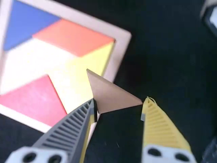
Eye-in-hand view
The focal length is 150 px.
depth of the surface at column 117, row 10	138 millimeters.
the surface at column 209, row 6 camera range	128 millimeters.
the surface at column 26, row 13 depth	146 millimeters.
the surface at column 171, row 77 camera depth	142 millimeters.
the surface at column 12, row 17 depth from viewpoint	149 millimeters.
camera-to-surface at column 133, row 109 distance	152 millimeters.
